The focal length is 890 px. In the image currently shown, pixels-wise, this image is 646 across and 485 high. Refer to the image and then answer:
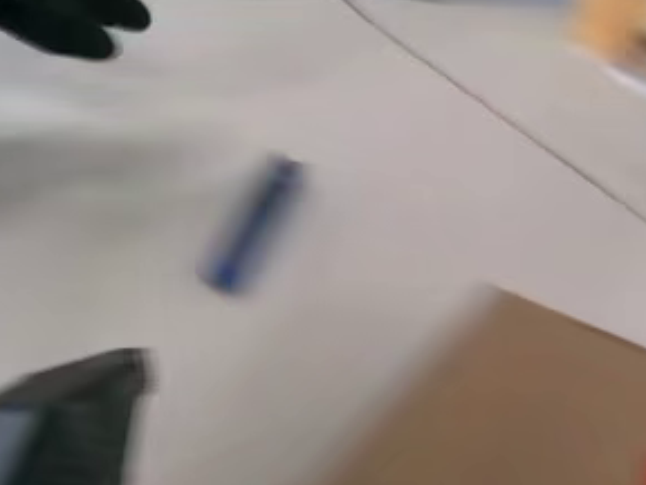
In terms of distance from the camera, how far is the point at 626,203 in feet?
1.657

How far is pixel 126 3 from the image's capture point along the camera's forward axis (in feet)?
1.487

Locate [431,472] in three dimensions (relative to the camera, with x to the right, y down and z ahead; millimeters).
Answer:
(26, 56, 211)

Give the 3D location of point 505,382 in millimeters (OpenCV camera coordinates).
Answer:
(52, 40, 248)

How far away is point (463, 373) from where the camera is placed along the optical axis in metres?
0.249

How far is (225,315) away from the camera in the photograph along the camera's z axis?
1.155ft

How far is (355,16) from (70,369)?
0.688 metres

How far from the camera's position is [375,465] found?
21.1cm

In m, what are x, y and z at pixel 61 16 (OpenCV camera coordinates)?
(-0.118, -0.102, 0.418)

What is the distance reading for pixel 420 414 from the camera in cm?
23.1

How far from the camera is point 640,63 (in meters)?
0.753

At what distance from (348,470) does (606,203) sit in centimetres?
34.0

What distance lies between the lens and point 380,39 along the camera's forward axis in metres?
0.712

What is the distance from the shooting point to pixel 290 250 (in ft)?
1.313
